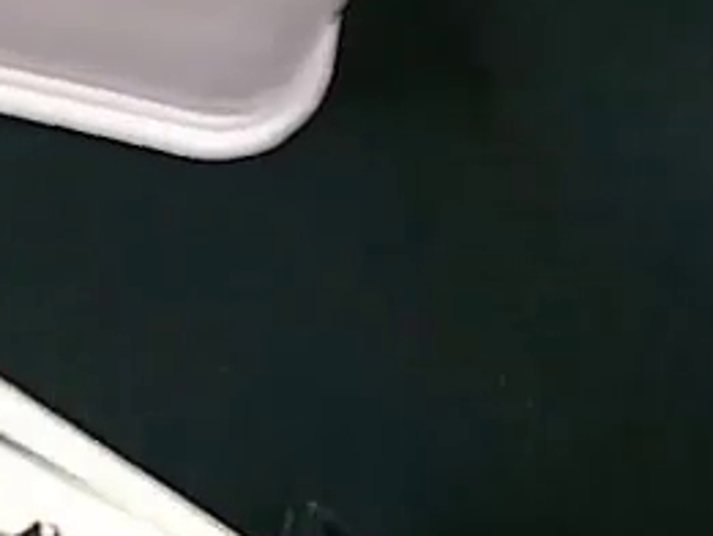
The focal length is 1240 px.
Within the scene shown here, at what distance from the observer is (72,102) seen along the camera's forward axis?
176 millimetres

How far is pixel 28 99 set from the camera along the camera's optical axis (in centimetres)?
17.5

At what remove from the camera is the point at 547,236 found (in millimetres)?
192

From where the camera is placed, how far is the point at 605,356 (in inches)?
7.43

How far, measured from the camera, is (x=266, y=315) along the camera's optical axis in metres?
0.18

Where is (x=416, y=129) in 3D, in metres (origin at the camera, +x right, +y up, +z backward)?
(0.009, 0.020, -0.193)

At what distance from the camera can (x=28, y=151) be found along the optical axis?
0.17 metres

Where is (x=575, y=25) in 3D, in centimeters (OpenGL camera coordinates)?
(3.3, 3.7, -20.4)

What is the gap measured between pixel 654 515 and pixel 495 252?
4.4 cm

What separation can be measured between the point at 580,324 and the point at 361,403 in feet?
0.12

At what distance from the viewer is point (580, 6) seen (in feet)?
0.67

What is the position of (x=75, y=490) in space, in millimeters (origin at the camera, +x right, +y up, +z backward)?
(-37, -30, -161)

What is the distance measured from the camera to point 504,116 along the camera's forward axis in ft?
0.65

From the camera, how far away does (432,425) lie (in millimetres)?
179

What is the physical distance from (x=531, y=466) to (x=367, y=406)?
0.99 inches

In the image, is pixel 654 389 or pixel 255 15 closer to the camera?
pixel 255 15

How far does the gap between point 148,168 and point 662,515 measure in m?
0.09

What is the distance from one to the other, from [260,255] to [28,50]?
0.04 m
